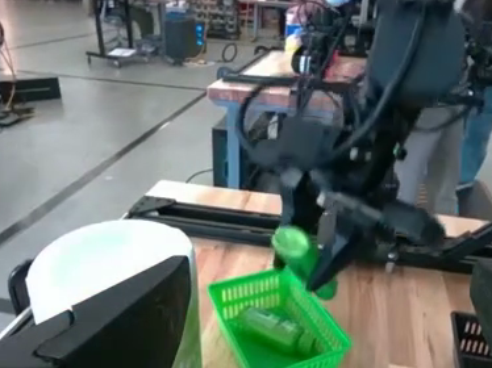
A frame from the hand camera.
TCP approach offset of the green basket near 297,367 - 26 centimeters
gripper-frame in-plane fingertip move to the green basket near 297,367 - left by 1 centimeter and down by 24 centimeters
